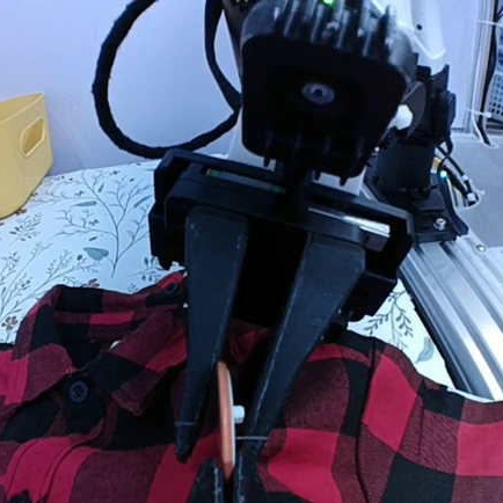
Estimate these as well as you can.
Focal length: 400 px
Moving 3 centimeters along the pointing direction, do the gripper's fingertips undershoot the clothing at (x=29, y=446)?
A: No
B: Yes
Answer: B
Along the horizontal axis, is the clothing at (x=29, y=446) left of the end effector?
A: No
B: Yes
Answer: B
